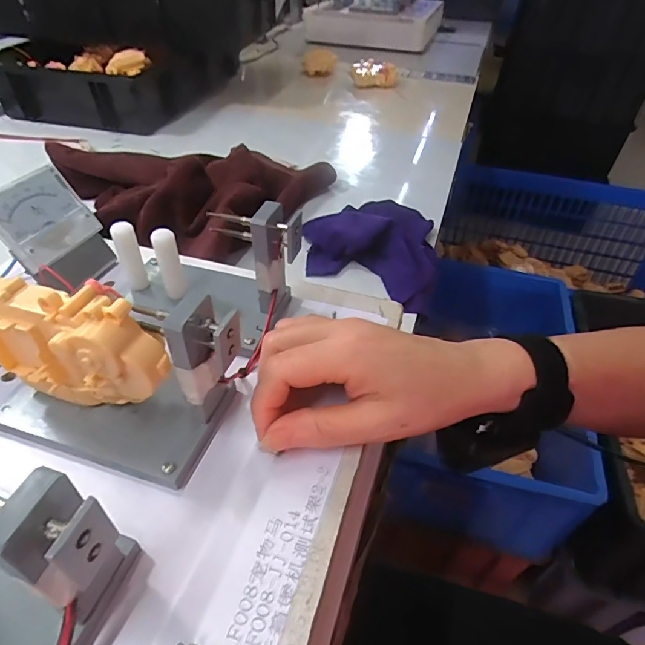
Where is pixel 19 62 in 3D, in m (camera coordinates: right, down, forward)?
(-0.518, -0.445, 0.774)

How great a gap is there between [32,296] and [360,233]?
1.089ft

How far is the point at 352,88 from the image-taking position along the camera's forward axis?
3.238 feet

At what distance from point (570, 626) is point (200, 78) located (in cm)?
100.2

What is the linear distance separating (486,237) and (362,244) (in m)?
1.316

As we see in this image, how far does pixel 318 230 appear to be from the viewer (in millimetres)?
489

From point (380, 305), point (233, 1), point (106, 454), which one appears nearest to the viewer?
point (106, 454)

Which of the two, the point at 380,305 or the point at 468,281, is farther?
the point at 468,281

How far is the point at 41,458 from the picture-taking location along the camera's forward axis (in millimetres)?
242

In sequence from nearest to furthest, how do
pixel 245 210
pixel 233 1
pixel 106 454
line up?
pixel 106 454 < pixel 245 210 < pixel 233 1

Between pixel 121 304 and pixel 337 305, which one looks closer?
pixel 121 304

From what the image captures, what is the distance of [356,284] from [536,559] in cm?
61.8

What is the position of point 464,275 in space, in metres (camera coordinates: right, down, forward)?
(0.328, -0.108, 1.042)

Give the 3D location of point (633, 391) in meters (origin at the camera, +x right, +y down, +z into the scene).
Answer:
(0.192, 0.042, 0.279)

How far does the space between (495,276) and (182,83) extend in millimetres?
758

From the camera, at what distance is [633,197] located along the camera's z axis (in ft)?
4.818

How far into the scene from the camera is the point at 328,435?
0.237 m

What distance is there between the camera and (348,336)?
244 mm

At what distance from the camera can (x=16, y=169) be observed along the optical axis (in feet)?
2.067

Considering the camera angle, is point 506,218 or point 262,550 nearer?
point 262,550

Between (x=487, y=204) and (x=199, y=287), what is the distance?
1.495 meters

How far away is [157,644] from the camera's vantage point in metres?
0.184

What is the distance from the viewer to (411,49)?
1.247 metres
